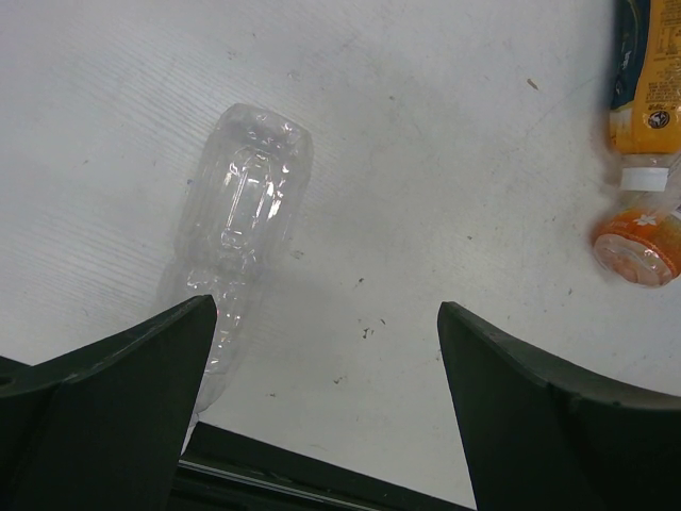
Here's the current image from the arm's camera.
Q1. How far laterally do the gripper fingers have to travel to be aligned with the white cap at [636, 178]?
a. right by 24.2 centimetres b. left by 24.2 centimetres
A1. a

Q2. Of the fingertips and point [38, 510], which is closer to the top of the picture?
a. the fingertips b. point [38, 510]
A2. a

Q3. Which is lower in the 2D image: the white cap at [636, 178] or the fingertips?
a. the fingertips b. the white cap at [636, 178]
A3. a

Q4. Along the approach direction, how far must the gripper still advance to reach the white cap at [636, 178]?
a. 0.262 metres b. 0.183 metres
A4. b

